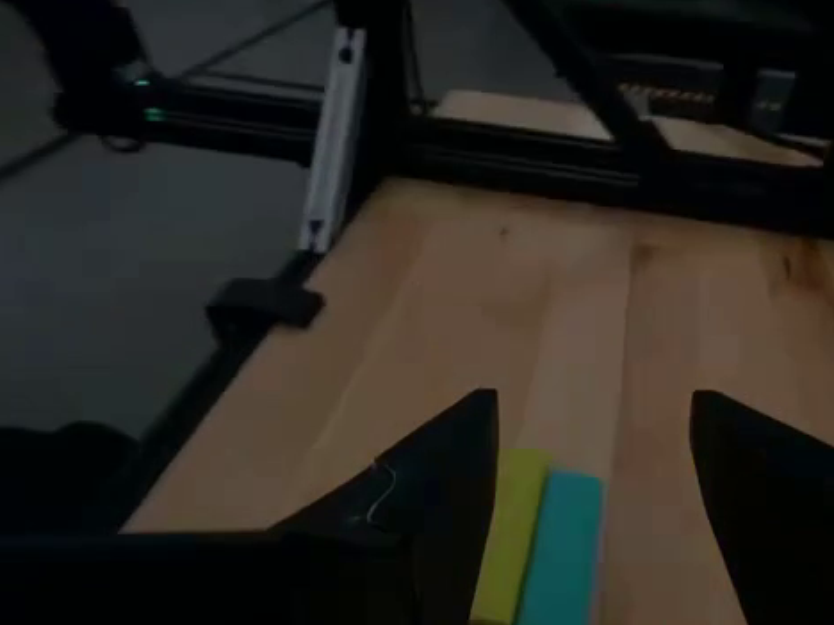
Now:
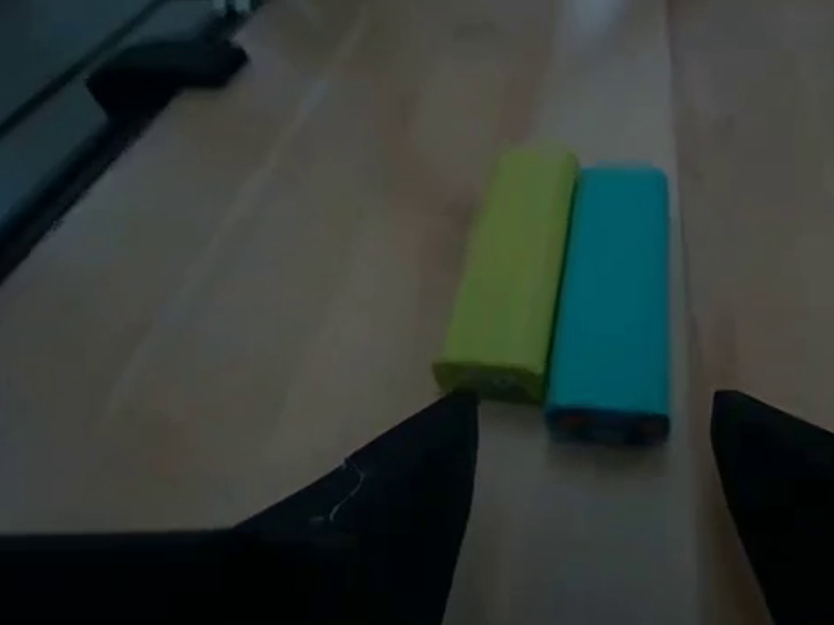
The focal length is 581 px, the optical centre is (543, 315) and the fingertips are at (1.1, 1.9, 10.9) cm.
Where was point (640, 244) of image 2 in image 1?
[579, 539]
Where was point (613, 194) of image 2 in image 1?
[568, 494]
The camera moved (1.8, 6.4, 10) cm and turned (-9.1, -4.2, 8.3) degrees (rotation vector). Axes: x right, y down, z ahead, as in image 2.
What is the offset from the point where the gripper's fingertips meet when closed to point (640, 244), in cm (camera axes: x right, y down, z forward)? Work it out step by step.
Same point in image 1: (579, 539)
Lens distortion: small
Without the rotation = (579, 539) rotated by (9.1, 4.2, -8.3) degrees = (644, 430)
Shift in y = 430 - 244 = 186 px
Pixels from centre = 430 - 315 = 115 px
Depth = (focal length × move down - pixels from centre × move ahead) / shift = (581 × 6.4 - 115 × 10) / 186 = (3718.4 - 1150) / 186 = 2568.4 / 186 = 13.8 cm
Right of the camera = (x - centre x) × depth / focal length = (640 - 543) × 13.8 / 581 = 2.3 cm
Down from the camera = (y - centre y) × depth / focal length = (244 - 315) × 13.8 / 581 = -1.7 cm
From the fingertips = (right, down, depth) - fingertips = (2.3, -1.7, 13.8) - (1.1, 1.9, 10.9) = (1.2, -3.6, 2.9) cm
Is that point where the fingertips would close? no
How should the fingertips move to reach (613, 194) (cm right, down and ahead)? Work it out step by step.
Same point in image 1: (568, 494)
Lens distortion: small
Without the rotation = (568, 494) rotated by (9.1, 4.2, -8.3) degrees = (628, 390)
Shift in y = 390 - 194 = 196 px
Pixels from centre = 390 - 315 = 75 px
Depth = (focal length × move down - pixels from centre × move ahead) / shift = (581 × 6.4 - 75 × 10) / 196 = (3718.4 - 750) / 196 = 2968.4 / 196 = 15.1 cm
Right of the camera = (x - centre x) × depth / focal length = (613 - 543) × 15.1 / 581 = 1.8 cm
Down from the camera = (y - centre y) × depth / focal length = (194 - 315) × 15.1 / 581 = -3.1 cm
From the fingertips = (right, down, depth) - fingertips = (1.8, -3.1, 15.1) - (1.1, 1.9, 10.9) = (0.7, -5.0, 4.2) cm
Is that point where the fingertips would close? no
